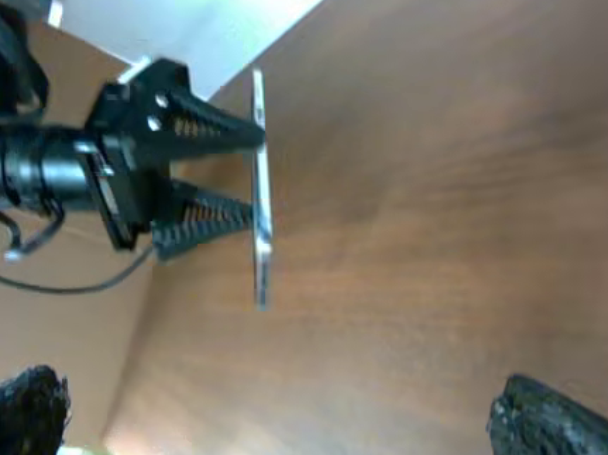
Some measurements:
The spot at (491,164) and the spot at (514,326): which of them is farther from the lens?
spot at (491,164)
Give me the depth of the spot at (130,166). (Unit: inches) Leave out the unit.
9.9
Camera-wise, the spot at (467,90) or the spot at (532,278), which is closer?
spot at (532,278)
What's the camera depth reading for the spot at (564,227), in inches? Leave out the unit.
11.4
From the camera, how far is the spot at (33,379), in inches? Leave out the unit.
3.3
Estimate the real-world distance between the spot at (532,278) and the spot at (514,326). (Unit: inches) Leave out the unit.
1.3
